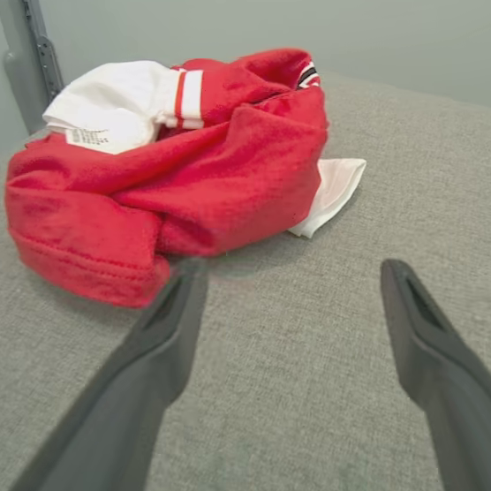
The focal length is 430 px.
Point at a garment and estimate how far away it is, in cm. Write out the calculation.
Location: (194, 193)
Edges: (16, 244), (318, 85)
Size in the image = sqrt((318 - 16)^2 + (244 - 85)^2) = 341 px
Physical size: about 15.6 cm
Depth = focal length * physical size / size in the image = 430 * 15.6 / 341 = 19.7 cm
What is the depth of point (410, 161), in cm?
29.5
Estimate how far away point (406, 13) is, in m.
0.620
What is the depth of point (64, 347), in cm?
18.2
